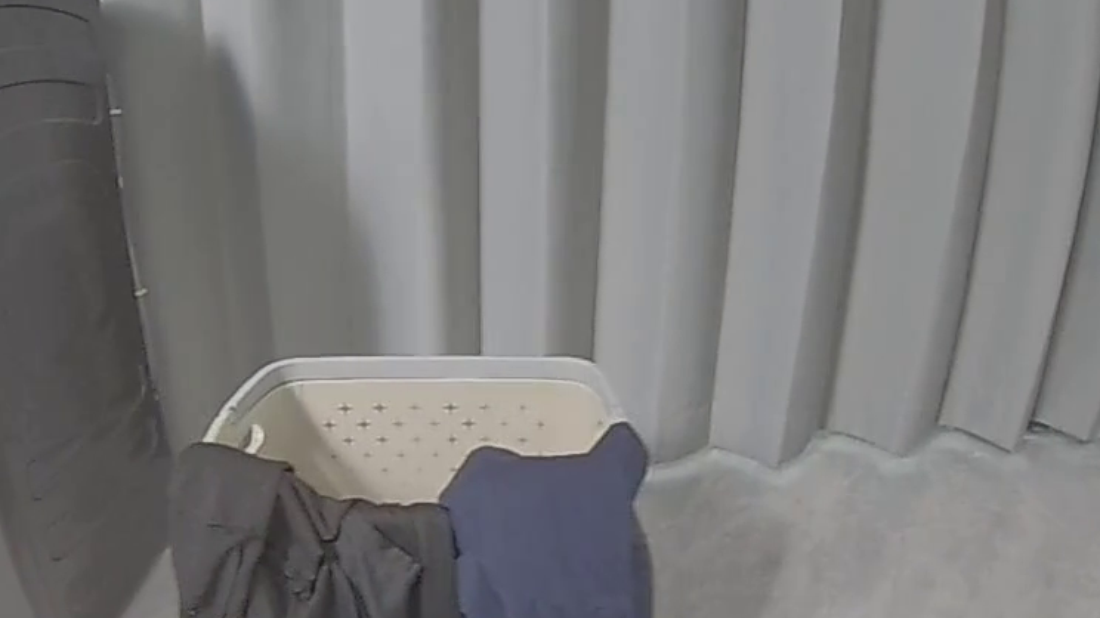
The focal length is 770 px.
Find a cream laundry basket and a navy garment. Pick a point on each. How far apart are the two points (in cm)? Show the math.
Cream laundry basket: pixel (385, 428), depth ≈ 87.0 cm
Navy garment: pixel (553, 555), depth ≈ 58.4 cm
Gap across the image ≈ 18.9 cm
Depth gap = 87.0 - 58.4 = 28.6 cm
Straight-line distance = √(gap across the image² + depth gap²) = √(18.9² + 28.6²) = 34.3 cm
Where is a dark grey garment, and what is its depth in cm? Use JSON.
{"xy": [277, 562], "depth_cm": 60.7}
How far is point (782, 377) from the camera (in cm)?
120.3
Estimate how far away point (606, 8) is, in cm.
106.7
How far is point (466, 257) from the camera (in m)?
1.176
